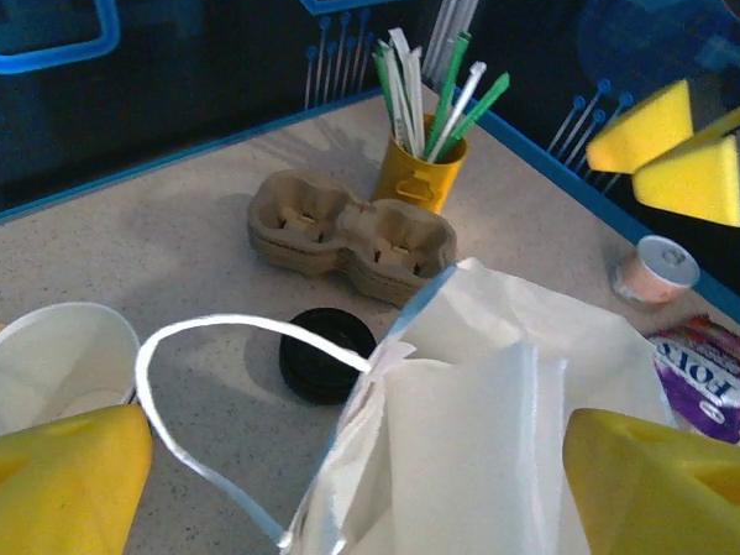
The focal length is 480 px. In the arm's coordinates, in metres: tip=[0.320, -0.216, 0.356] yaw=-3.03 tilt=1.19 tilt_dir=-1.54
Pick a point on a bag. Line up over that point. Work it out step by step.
Bag: at (442, 462)
Spot straight below the gripper: (308, 524)
Error right in the picture ≈ 0.053 m
Error up in the picture ≈ 0.028 m
Picture right, in the arm's axes = (cos(yaw), sin(yaw)) = (cos(-3.03), sin(-3.03)) = (-0.994, -0.111)
Picture up, in the arm's axes = (-sin(yaw), cos(yaw)) = (0.111, -0.994)
Move = error right * picture right + error up * picture up = 0.053 * (-0.994, -0.111) + 0.028 * (0.111, -0.994) = (-0.050, -0.034) m
Goal = tip + move = (0.320, -0.216) + (-0.050, -0.034) = (0.270, -0.250) m
Length of the move = sqrt((-0.050)^2 + (-0.034)^2) = 0.060 m
Lined up already (within 0.02 m)? 0.060 >= 0.02, so no
